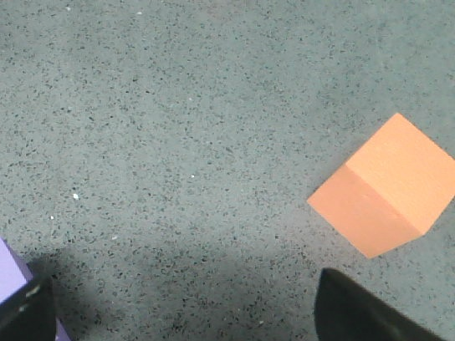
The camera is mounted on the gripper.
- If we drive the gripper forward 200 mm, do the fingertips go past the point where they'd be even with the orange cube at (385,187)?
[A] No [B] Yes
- B
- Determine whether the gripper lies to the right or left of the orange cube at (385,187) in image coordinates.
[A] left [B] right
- A
